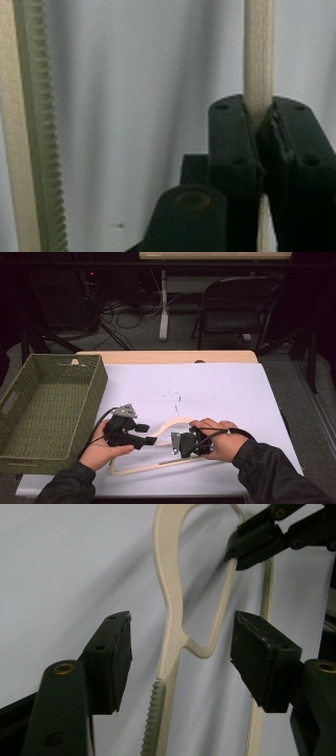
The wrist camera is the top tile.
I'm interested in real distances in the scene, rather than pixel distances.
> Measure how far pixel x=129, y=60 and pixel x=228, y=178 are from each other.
3.2 inches
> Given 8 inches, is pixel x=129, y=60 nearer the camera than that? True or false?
True
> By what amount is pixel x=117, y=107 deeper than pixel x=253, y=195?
2.9 inches
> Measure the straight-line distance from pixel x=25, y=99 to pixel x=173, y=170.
3.1 inches
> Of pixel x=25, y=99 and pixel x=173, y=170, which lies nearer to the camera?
Pixel x=25, y=99
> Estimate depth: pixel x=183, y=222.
2.5 inches
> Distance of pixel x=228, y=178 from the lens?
2.9 inches
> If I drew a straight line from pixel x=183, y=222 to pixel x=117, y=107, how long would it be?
3.5 inches
